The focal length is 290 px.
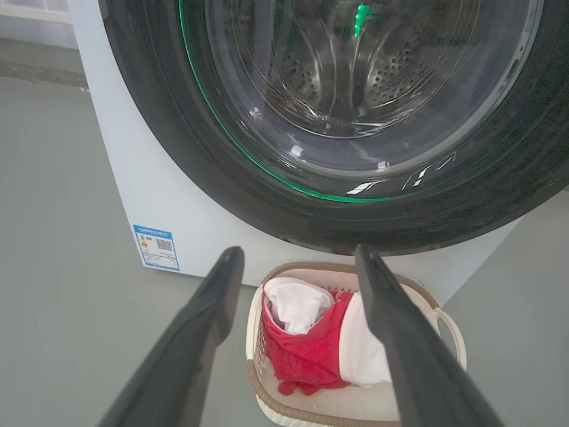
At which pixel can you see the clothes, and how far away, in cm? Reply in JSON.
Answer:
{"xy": [304, 350], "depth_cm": 40.1}

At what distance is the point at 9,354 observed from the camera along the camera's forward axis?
0.413m

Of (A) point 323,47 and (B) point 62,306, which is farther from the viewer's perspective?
(B) point 62,306

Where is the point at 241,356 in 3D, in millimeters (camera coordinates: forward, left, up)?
(474, 72, -240)

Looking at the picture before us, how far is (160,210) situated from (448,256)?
1.442ft

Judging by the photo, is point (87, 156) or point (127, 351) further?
point (87, 156)

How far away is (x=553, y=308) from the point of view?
0.678 m

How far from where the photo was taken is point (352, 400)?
436 millimetres

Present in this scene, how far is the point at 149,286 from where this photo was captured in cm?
53.4

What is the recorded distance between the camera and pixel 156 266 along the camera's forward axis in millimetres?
541

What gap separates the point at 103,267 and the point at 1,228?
224mm

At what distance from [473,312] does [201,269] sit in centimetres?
60.6

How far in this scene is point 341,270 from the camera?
1.507ft

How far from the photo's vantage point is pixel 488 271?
726 millimetres

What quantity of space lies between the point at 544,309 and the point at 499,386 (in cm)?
31.2

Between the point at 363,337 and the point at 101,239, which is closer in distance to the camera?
the point at 363,337

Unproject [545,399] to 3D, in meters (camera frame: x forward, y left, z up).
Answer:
(0.502, -0.516, -0.368)

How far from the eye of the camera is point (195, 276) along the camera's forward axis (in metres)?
0.569
